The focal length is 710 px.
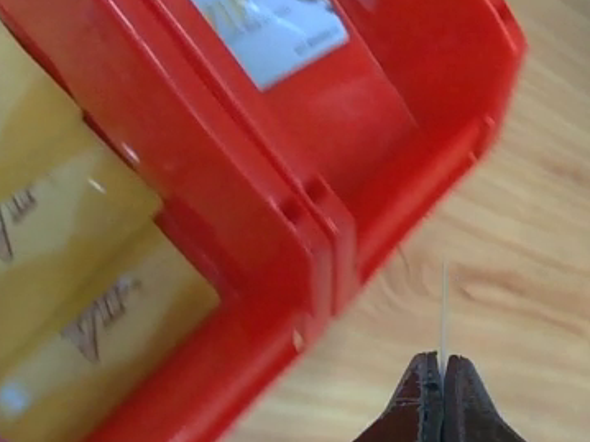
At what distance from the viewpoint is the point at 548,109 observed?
39.1cm

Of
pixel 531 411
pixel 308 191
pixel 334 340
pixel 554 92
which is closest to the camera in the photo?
pixel 308 191

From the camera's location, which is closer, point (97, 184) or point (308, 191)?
point (308, 191)

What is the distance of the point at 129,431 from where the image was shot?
0.252m

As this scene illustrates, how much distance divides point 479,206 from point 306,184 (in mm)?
162

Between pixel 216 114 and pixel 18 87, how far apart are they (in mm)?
81

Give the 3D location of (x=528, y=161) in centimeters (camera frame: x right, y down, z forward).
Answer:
(12.9, -3.4, 38.1)

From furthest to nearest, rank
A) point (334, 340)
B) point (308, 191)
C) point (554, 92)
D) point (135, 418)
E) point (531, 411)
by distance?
point (554, 92)
point (531, 411)
point (334, 340)
point (135, 418)
point (308, 191)

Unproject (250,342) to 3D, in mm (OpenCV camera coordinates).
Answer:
(-15, 43, 258)

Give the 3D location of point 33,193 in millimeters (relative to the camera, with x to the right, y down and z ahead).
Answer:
(-84, -8, 259)

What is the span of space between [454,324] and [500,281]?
0.039 meters

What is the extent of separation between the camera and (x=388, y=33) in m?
0.318

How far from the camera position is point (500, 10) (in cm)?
27.4

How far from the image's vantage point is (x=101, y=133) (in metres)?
0.271

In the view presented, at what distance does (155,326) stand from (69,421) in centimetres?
4.3

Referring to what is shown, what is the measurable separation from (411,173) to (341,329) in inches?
3.02

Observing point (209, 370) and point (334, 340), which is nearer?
point (209, 370)

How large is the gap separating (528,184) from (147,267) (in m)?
0.212

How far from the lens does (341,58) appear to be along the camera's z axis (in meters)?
0.327

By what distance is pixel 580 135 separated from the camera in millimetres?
403

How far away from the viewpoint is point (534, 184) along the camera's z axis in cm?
38.2

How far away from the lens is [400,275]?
0.336 m

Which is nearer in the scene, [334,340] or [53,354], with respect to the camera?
[53,354]
